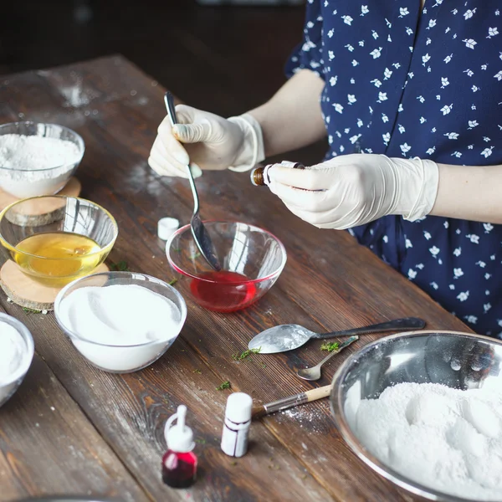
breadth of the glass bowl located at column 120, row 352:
11.5 centimeters
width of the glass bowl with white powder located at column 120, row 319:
12.0 centimeters
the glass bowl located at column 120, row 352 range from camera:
93.7 centimeters
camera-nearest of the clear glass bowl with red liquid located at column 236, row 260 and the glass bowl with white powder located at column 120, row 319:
the glass bowl with white powder
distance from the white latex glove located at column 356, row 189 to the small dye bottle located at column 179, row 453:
33.2 centimeters
